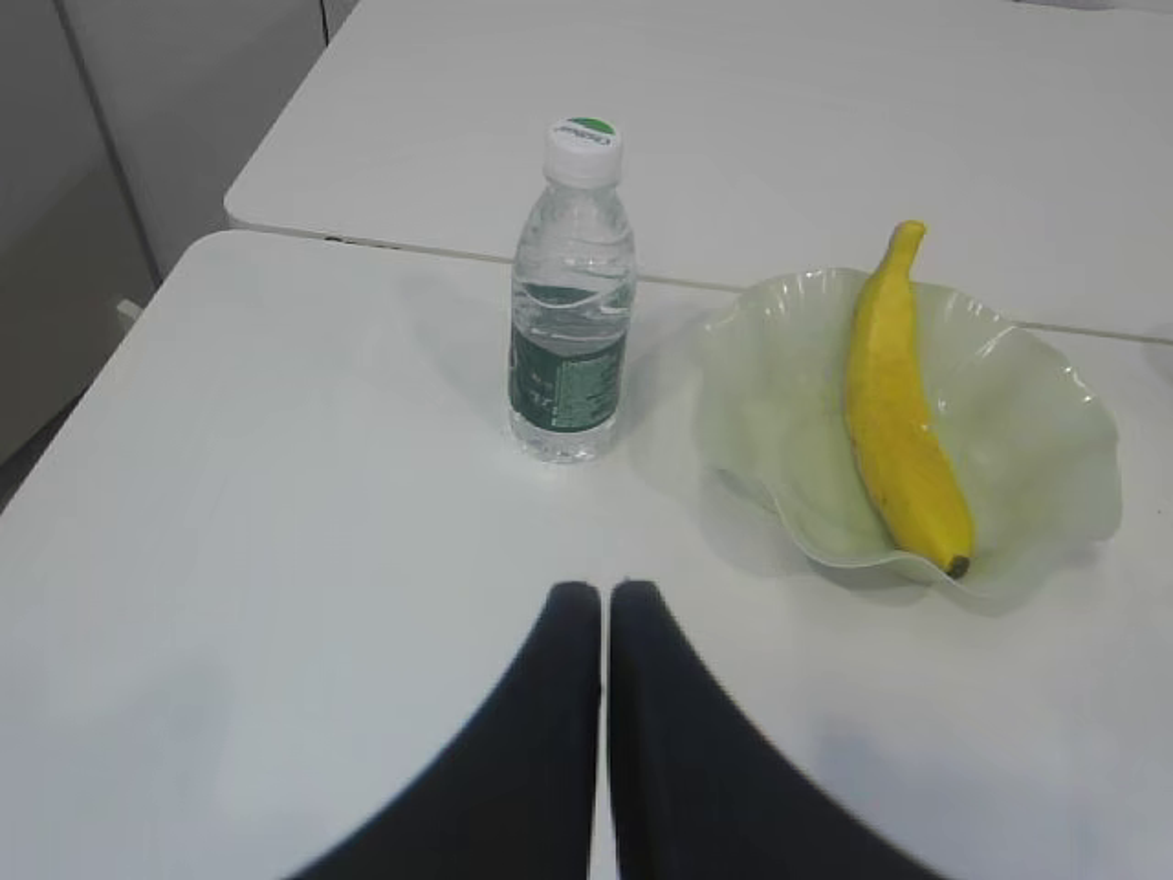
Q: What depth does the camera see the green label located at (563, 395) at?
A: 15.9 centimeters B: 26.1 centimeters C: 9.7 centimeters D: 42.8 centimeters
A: D
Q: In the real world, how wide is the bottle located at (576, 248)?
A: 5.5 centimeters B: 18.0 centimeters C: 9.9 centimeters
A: A
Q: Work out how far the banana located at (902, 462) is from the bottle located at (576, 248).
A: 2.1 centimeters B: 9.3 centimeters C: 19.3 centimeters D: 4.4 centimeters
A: C
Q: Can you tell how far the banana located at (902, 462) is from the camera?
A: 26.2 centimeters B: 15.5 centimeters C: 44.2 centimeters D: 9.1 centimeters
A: C
